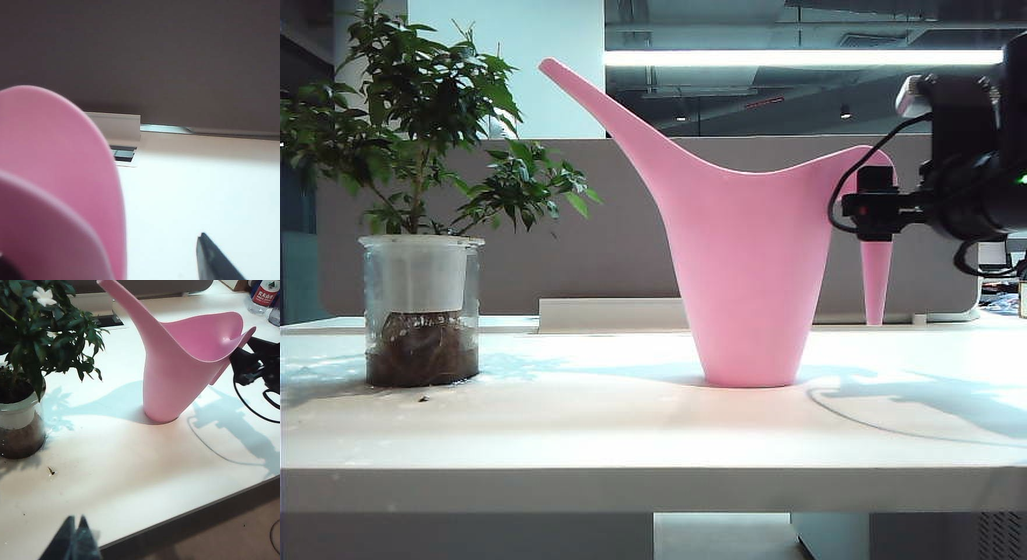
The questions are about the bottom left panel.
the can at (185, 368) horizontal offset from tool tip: 13.8 centimetres right.
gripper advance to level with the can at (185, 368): 34.8 centimetres.
